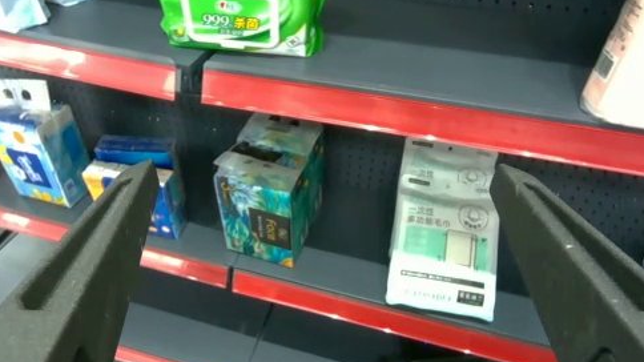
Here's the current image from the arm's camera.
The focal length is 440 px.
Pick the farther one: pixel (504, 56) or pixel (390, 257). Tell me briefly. Pixel (390, 257), I'd say.
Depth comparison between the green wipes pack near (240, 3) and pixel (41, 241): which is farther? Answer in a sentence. It would be pixel (41, 241).
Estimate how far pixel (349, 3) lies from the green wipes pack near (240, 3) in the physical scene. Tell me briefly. Somewhere around 23.7 cm.
